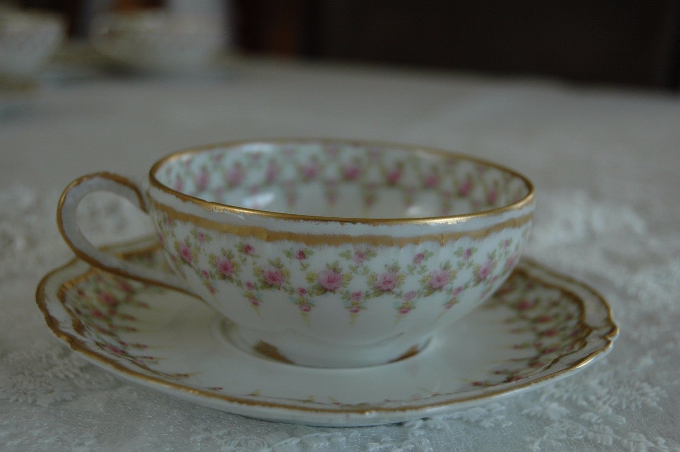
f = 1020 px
Input: Distance of the teacup seen at (323,241) relative to the blurred white dish seen at (156,40)? No need to be exact.
Output: roughly 468mm
Input: The blurred white dish seen at (156,40) vs the saucer, which is nearer the lens?
Output: the saucer
Input: How much does the cup foot measure along its longest side? No need to be exact.
Output: roughly 50mm
Input: Please tell me the depth of the cup foot as seen from the camera. No need to be exact.
Output: roughly 246mm
